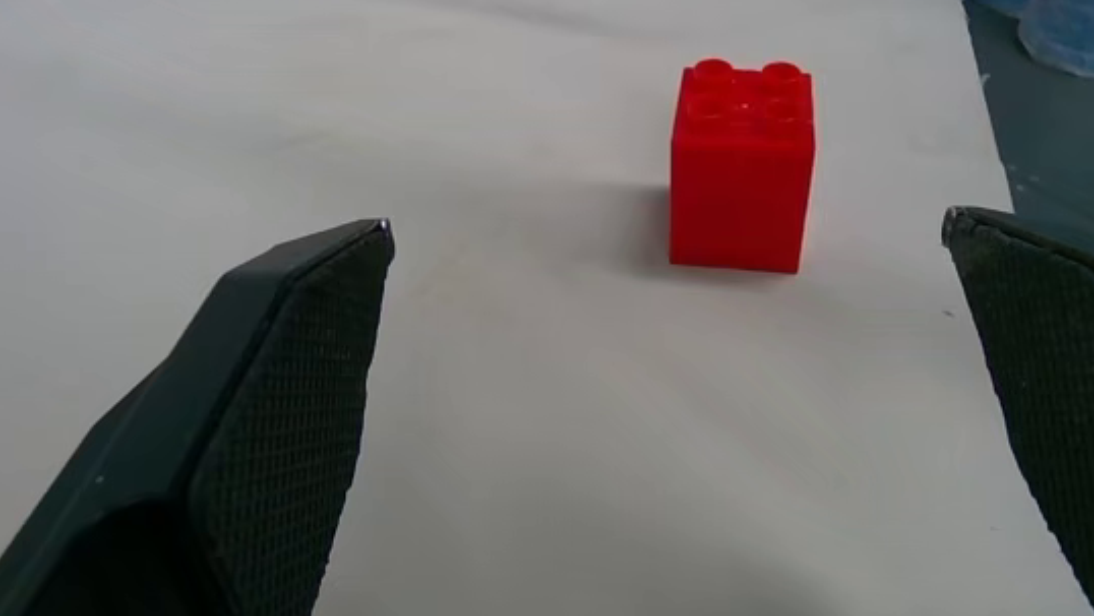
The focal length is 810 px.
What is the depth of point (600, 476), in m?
0.156
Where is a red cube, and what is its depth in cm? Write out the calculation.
Pixel: (747, 122)
Endpoints: (734, 266), (749, 72)
Apparent size = √((749 - 734)² + (266 - 72)²) = 195 px
True size ≈ 4.9 cm
Depth = focal length · true size / apparent size = 810 · 4.9 / 195 = 20.4 cm
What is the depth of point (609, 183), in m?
0.235
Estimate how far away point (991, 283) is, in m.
0.091
